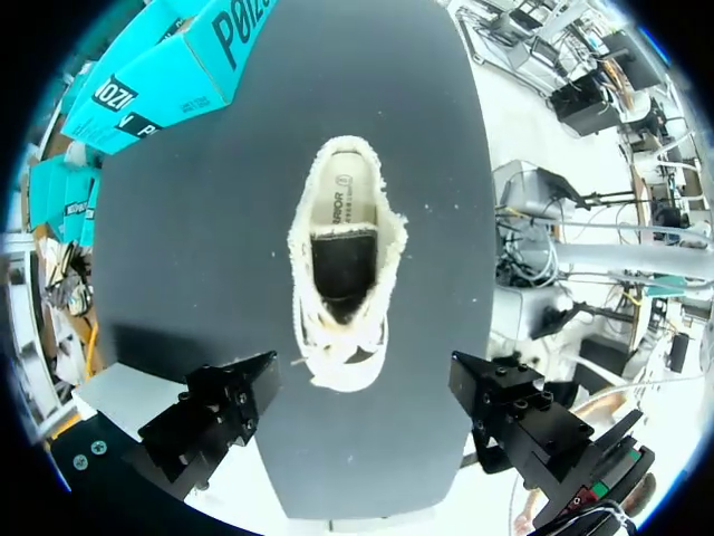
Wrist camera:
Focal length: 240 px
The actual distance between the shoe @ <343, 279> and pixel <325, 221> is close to 0.074 m.
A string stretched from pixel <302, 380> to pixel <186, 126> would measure 0.386 m.
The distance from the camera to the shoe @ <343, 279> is 0.200 m.
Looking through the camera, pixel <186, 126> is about 0.210 m away.
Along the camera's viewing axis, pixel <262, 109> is 0.229 m out.
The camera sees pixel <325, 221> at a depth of 0.238 m.
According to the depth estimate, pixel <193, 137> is 0.215 m from the camera.
